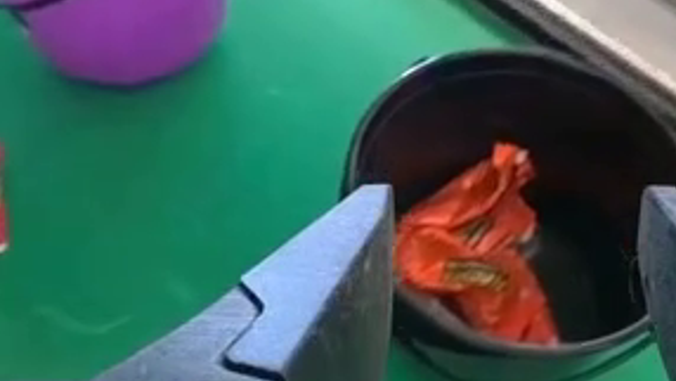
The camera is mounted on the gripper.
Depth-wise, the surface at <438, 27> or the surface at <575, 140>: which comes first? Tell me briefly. the surface at <575, 140>
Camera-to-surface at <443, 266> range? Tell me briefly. Roughly 36.9 centimetres.
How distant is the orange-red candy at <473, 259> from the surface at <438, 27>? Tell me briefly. Somewhere around 20.1 centimetres.
